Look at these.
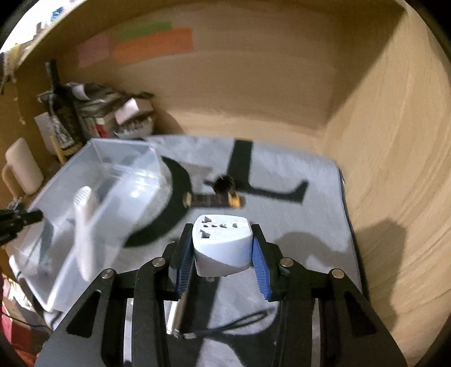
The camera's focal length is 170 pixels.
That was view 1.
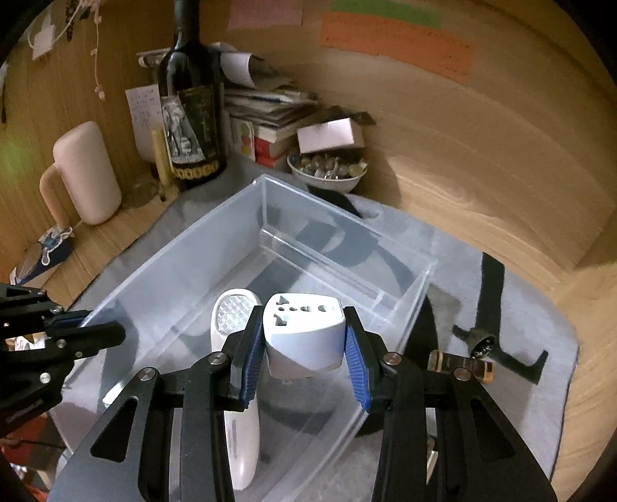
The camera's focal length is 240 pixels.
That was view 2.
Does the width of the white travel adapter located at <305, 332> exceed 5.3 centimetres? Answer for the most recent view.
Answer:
no
